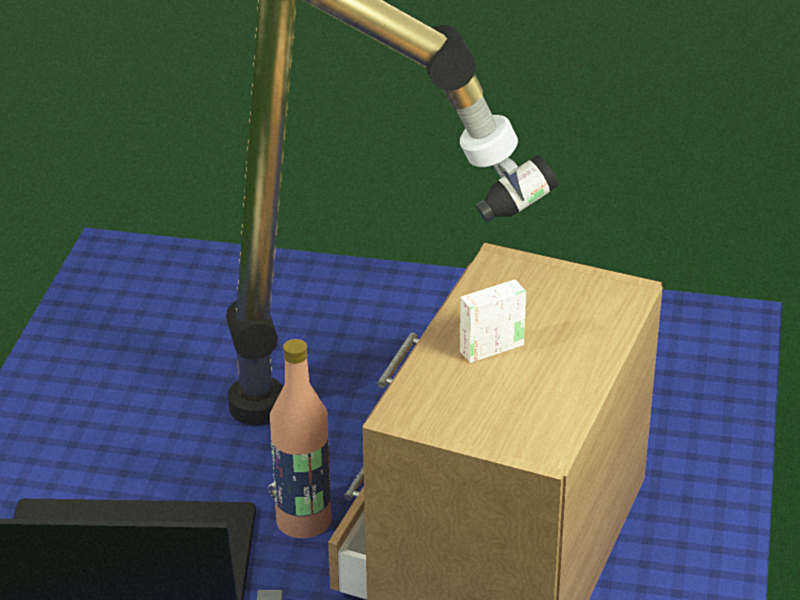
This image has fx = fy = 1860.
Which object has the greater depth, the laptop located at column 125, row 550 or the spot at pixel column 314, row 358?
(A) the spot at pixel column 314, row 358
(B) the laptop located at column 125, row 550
(A) the spot at pixel column 314, row 358
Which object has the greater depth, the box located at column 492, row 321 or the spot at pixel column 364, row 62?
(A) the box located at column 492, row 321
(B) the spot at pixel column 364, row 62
(B) the spot at pixel column 364, row 62
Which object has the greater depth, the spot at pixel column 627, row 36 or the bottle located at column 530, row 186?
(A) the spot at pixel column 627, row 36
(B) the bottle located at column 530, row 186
(A) the spot at pixel column 627, row 36
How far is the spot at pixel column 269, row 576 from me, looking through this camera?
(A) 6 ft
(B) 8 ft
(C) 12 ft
(B) 8 ft
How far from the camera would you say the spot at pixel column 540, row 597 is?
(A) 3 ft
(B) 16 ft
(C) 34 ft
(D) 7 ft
(D) 7 ft
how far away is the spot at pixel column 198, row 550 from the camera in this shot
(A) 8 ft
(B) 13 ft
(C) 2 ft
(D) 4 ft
(A) 8 ft
